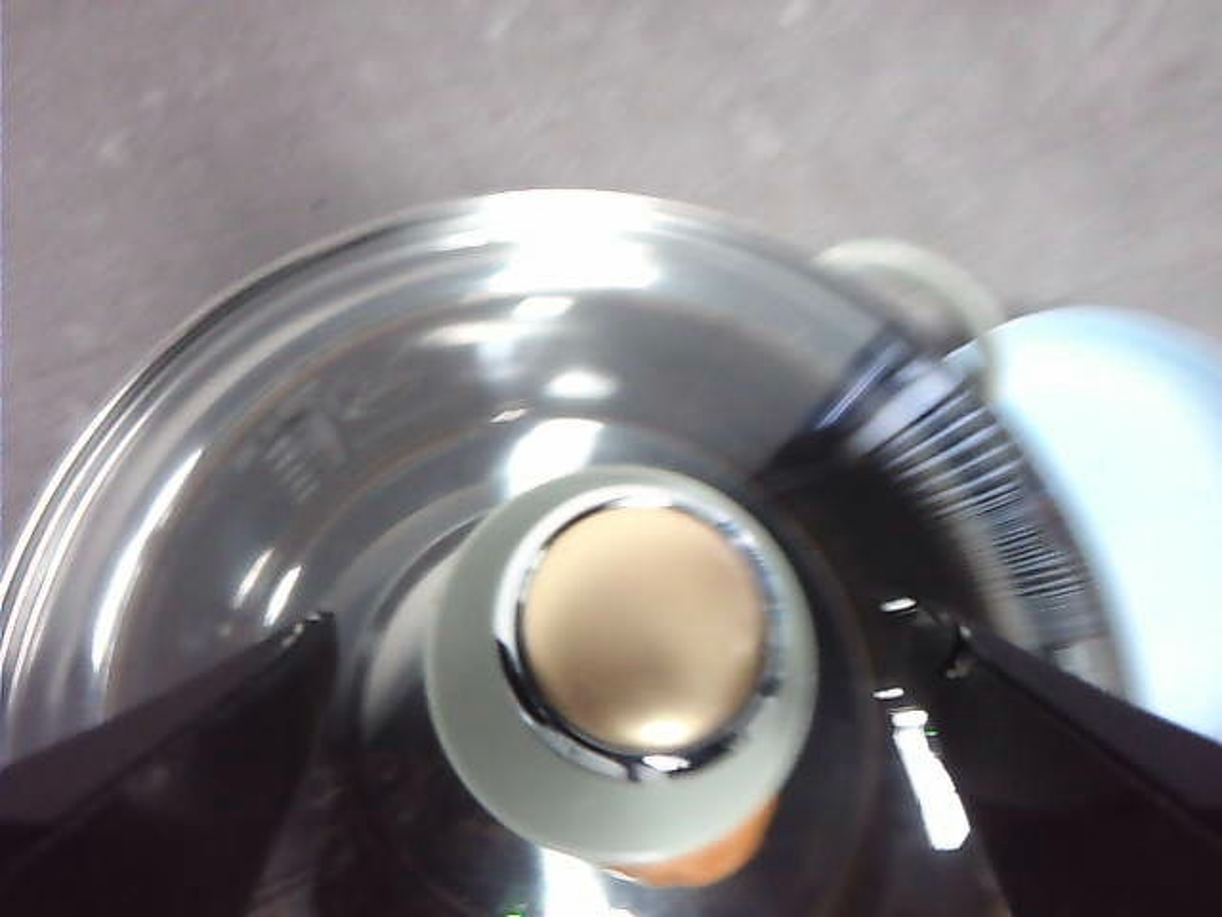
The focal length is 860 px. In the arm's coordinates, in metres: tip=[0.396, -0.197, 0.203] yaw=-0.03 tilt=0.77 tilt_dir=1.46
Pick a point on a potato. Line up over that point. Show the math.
Potato: at (709, 870)
Going straight down, the gripper lands at: (624, 634)
Offset right in the picture: about 0.018 m
Offset up in the picture: about -0.034 m
Picture right, in the arm's axes = (cos(yaw), sin(yaw)) = (cos(-0.03), sin(-0.03)) = (1.000, -0.030)
Picture up, in the arm's axes = (-sin(yaw), cos(yaw)) = (0.030, 1.000)
Move = offset right * picture right + offset up * picture up = 0.018 * (1.000, -0.030) + (-0.034) * (0.030, 1.000) = (0.017, -0.035) m
New position = tip + move = (0.396, -0.197) + (0.017, -0.035) = (0.413, -0.232) m
Distance to move = sqrt(0.017^2 + (-0.035)^2) = 0.039 m
Lined up before moving (within 0.02 m)? 0.039 >= 0.02, so no
